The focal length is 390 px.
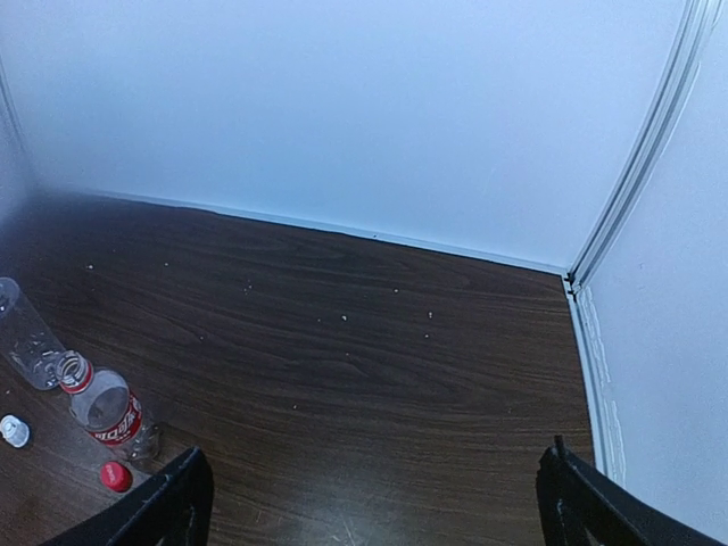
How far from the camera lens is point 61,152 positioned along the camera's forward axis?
0.61 m

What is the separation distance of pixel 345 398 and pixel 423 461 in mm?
110

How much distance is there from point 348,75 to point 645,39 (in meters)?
0.40

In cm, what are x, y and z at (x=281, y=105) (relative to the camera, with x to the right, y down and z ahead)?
(-12.4, -23.3, 50.2)

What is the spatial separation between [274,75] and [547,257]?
51.3 cm

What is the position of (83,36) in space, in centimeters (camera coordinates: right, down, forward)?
(-48.0, -39.3, 44.0)

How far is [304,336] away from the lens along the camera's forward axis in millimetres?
462

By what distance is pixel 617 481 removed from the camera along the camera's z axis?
1.138 feet

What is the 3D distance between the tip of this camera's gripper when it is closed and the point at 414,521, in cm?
29.5

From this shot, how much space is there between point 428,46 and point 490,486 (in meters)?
0.51

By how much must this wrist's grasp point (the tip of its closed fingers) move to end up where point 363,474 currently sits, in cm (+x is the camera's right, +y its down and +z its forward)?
(-0.8, 14.8, 25.6)

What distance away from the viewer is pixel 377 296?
0.52 metres

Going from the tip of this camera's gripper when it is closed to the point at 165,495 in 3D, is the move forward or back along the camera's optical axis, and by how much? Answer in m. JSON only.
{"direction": "back", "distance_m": 0.024}

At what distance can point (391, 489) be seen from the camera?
0.34 metres

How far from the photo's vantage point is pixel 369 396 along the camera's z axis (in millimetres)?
414

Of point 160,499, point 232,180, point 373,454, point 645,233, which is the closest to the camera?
point 160,499

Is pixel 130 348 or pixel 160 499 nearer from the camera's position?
pixel 160 499

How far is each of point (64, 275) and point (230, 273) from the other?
0.957 feet

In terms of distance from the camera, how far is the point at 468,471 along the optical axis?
357 mm

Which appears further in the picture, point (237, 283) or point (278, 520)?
point (237, 283)

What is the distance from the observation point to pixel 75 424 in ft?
1.08

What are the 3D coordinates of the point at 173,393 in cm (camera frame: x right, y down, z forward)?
(-22.2, 13.8, 38.4)

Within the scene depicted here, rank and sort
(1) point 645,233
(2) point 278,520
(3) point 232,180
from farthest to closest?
(3) point 232,180, (1) point 645,233, (2) point 278,520

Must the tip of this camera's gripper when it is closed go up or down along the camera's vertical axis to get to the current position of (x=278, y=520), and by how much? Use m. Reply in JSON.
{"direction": "down", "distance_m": 0.180}

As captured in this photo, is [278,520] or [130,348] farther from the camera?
[130,348]

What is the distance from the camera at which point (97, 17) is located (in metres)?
0.42

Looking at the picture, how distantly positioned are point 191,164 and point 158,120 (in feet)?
0.32
